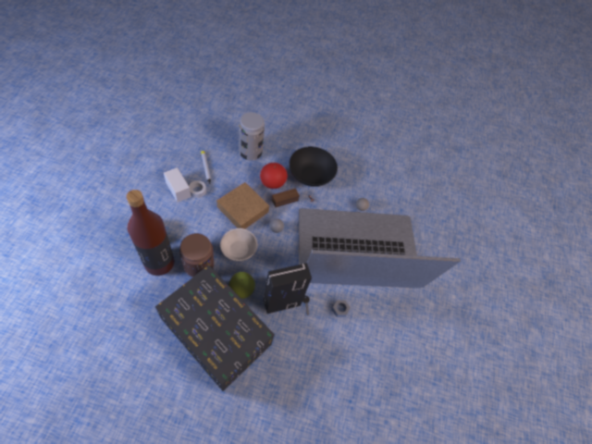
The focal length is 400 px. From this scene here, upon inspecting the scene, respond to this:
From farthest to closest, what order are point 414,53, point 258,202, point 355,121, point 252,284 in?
point 414,53 → point 355,121 → point 258,202 → point 252,284

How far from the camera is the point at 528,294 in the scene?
1.123 m

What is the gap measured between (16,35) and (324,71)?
3.557ft

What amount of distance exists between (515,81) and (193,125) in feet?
4.223

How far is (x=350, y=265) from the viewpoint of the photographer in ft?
3.051

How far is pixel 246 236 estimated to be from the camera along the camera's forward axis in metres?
1.084

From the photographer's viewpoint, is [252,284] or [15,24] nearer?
[252,284]

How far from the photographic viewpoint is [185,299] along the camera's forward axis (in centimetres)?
89.6

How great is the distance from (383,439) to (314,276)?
39.2 cm

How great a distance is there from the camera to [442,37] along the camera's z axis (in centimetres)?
171.9

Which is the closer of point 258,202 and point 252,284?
point 252,284

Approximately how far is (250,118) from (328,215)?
14.02 inches

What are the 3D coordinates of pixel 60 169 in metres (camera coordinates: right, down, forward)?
(-0.666, -0.148, 1.137)

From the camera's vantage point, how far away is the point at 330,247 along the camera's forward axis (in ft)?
3.623

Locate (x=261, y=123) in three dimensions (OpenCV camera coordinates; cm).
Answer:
(-9.8, -27.9, 113.8)

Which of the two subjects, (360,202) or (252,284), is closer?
(252,284)

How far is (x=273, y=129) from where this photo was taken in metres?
1.321

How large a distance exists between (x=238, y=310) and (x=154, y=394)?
254mm

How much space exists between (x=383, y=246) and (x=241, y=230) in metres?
0.397

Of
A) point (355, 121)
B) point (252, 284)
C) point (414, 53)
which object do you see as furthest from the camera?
point (414, 53)

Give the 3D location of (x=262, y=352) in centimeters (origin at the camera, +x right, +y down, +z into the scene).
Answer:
(-7.8, 30.4, 93.4)

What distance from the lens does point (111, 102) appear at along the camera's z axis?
4.235 feet

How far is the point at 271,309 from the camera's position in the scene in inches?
38.31
